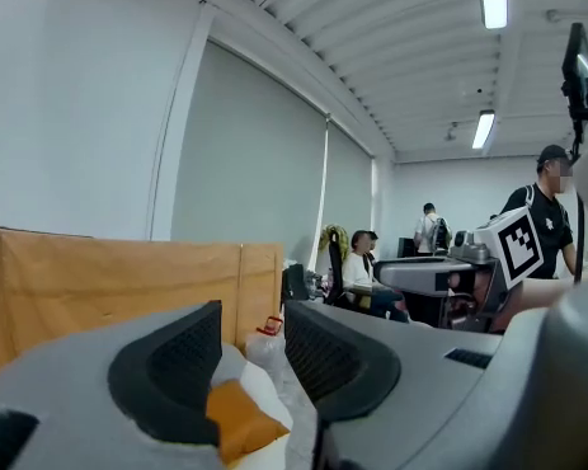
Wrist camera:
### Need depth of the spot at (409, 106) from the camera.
2.18 m.

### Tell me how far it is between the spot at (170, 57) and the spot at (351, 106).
2.21 m.

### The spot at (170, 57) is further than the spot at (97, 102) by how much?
0.20 m.

